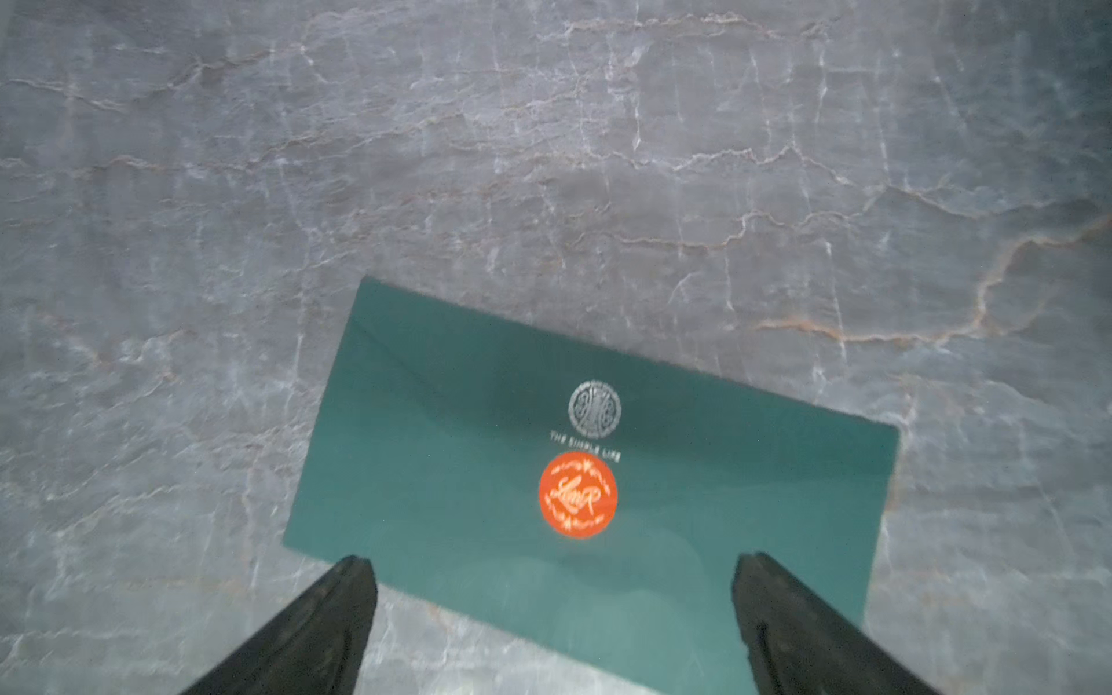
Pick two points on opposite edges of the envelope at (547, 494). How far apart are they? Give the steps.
Physical size ≈ 21.8 cm
Edge pixels: (314, 428), (867, 585)
Size in the image = √((867 − 314)² + (585 − 428)²) = 575 px
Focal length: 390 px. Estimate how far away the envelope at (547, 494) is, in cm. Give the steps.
Distance from the camera = focal length × physical size ÷ size in the image = 390 × 21.8 ÷ 575 = 14.8 cm
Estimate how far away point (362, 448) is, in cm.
15.9
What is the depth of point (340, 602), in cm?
8.4
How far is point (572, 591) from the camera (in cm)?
14.7
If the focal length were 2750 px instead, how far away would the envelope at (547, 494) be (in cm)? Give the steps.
Distance from the camera = focal length × physical size ÷ size in the image = 2750 × 21.8 ÷ 575 = 104.3 cm
